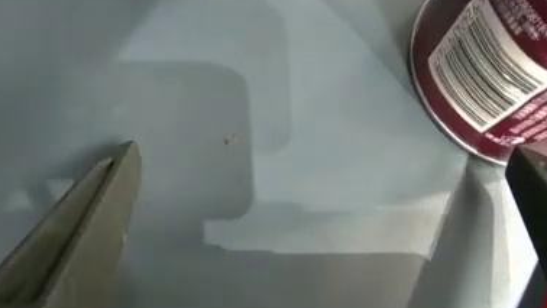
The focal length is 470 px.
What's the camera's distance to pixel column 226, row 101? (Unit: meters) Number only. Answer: 0.141
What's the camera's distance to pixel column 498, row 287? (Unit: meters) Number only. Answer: 0.126
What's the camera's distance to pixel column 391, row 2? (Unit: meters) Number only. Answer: 0.151
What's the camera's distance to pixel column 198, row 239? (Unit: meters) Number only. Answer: 0.130
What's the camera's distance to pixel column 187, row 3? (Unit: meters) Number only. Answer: 0.150
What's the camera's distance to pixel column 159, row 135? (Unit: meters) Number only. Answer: 0.139
